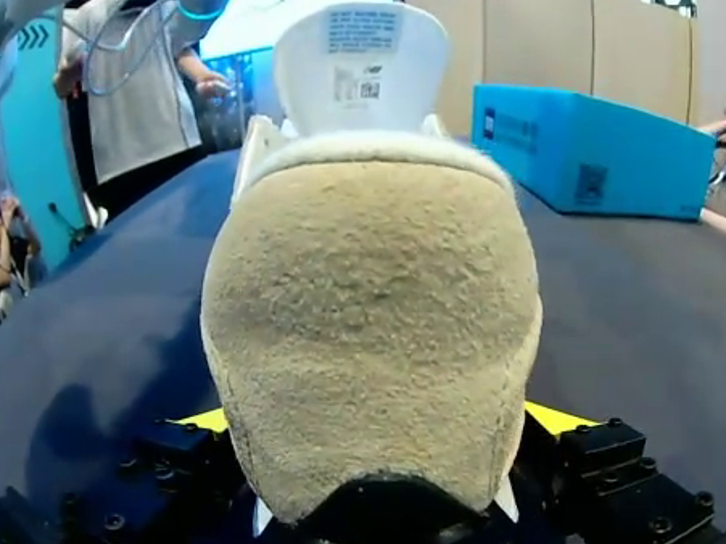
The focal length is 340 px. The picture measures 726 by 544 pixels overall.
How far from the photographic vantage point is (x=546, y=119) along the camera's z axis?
1.107 ft

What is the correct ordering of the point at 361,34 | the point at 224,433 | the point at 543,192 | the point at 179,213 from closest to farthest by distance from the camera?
the point at 224,433 → the point at 361,34 → the point at 543,192 → the point at 179,213

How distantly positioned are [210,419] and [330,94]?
0.469ft

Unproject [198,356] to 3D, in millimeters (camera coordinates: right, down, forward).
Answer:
(-98, 49, 180)

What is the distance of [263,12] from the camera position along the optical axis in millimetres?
1341

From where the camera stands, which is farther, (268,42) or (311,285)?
(268,42)

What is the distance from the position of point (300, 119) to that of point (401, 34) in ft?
0.201

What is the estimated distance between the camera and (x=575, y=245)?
10.69 inches

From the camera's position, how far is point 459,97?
6.143ft

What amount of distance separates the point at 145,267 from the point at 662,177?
2.019 ft

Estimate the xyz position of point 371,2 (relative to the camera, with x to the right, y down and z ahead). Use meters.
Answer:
(0.001, -0.116, 0.112)

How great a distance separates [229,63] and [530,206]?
6.925 feet

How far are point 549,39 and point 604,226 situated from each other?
2.228m

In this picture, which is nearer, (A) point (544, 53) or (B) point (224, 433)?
(B) point (224, 433)

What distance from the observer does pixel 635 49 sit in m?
1.376

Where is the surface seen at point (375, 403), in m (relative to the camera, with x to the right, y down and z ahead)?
(0.002, 0.021, 0.051)

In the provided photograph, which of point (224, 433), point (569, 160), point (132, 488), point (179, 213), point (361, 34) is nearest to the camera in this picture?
point (132, 488)

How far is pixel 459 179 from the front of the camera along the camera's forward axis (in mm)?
50

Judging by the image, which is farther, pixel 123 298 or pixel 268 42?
pixel 268 42

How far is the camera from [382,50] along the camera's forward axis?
5.16 inches

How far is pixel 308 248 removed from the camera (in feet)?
0.167

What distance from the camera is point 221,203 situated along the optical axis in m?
0.433

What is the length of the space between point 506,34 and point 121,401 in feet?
8.170
